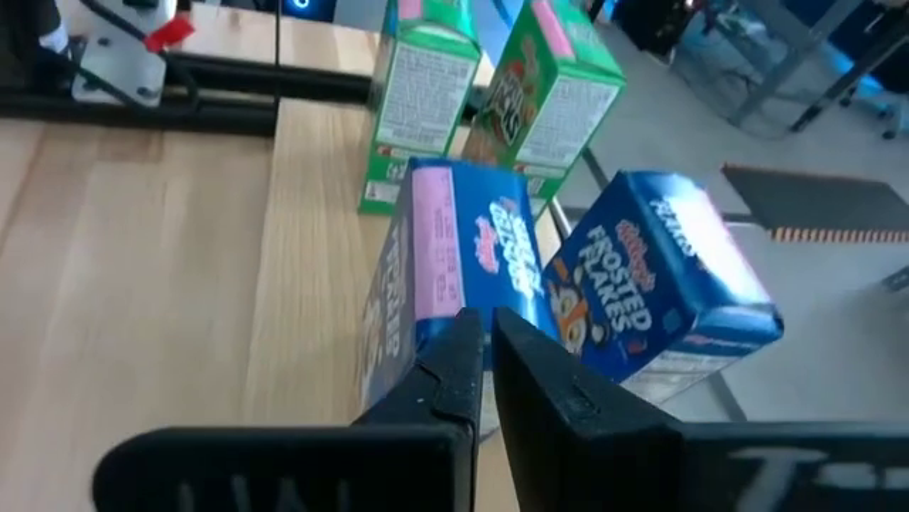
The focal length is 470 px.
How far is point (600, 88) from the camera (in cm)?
23.9
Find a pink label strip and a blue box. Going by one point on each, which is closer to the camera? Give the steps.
Pink label strip: at (436, 249), depth ~ 13.3 cm
Blue box: at (663, 310), depth ~ 16.2 cm
Compare the depths: 13.3 < 16.2
Closer: pink label strip
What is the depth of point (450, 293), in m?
0.12
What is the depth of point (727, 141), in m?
2.38
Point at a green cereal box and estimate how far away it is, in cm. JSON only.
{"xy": [557, 86], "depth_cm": 23.4}
